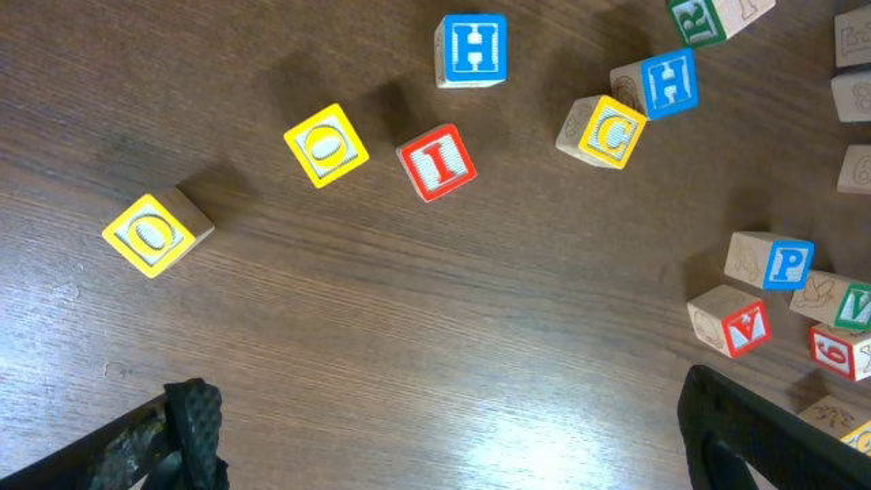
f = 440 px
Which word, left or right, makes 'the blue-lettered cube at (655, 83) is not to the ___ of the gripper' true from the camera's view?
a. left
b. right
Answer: a
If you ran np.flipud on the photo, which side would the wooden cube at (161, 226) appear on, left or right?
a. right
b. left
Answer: b
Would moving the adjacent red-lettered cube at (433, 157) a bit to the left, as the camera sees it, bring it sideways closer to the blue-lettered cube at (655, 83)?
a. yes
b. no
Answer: b
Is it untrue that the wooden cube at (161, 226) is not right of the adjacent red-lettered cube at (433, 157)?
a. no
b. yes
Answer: a
